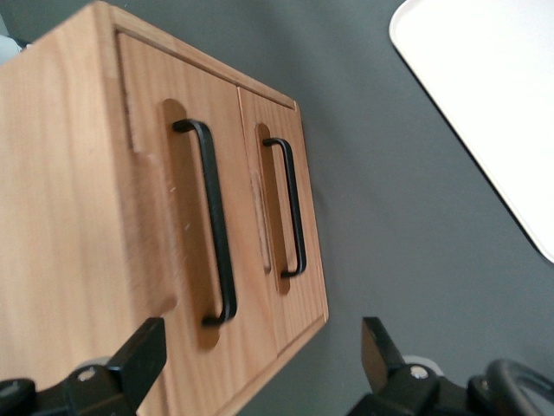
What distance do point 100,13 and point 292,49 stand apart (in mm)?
334

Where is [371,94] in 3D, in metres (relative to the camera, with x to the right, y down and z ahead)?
(0.126, -0.158, 0.460)

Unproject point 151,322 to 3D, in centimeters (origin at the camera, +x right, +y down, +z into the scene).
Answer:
(-5.2, 4.6, 13.4)

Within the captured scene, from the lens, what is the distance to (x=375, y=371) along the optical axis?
0.116m

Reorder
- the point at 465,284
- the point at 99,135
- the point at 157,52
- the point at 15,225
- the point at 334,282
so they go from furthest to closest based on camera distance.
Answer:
the point at 334,282
the point at 465,284
the point at 15,225
the point at 157,52
the point at 99,135

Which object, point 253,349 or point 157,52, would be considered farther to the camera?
point 253,349

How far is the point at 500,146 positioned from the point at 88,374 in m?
0.451

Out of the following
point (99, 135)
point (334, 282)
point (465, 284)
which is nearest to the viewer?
point (99, 135)

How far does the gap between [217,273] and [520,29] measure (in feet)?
1.401

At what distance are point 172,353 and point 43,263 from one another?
133 mm

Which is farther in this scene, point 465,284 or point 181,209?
point 465,284

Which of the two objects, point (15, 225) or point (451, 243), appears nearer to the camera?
point (15, 225)

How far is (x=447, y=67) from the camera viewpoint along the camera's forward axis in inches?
16.22

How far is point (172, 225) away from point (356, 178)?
0.982 ft

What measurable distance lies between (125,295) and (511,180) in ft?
1.385

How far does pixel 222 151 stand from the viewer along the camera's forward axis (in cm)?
32.8

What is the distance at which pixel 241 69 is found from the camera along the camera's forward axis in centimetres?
55.7

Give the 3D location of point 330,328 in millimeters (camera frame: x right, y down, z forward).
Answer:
(77, 187, 518)

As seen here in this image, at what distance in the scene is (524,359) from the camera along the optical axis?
1.311 feet

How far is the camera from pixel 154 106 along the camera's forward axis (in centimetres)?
25.9

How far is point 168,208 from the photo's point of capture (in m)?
0.258

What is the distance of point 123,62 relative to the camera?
23.8 centimetres

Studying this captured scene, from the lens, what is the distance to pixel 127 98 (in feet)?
0.781
